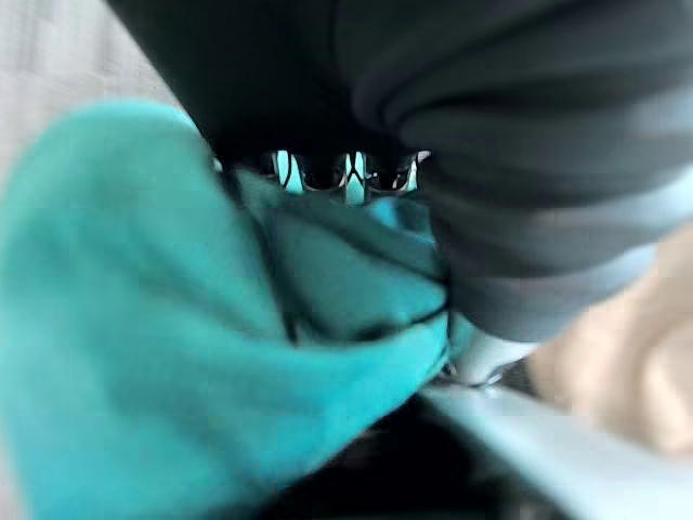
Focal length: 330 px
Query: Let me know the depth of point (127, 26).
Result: Point (127, 26) sits about 6.2 centimeters away.
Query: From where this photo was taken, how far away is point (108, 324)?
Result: Approximately 8.6 centimeters.
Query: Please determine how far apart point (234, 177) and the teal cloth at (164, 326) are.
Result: approx 4.8 centimeters
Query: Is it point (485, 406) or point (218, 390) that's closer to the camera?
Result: Point (218, 390) is nearer the lens.
